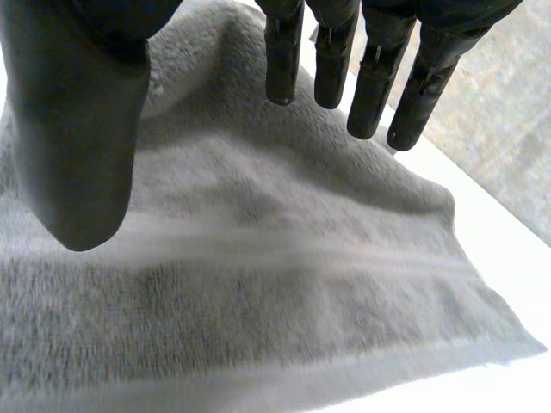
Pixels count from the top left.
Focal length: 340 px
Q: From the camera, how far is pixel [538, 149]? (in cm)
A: roughly 59 centimetres
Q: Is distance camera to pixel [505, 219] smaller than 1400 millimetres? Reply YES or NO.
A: YES
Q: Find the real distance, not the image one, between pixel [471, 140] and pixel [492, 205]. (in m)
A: roughly 0.14 metres
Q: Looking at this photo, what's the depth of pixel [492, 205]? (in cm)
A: roughly 61 centimetres
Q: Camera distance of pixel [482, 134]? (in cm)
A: roughly 66 centimetres
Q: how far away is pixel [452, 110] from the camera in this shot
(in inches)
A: roughly 27 inches
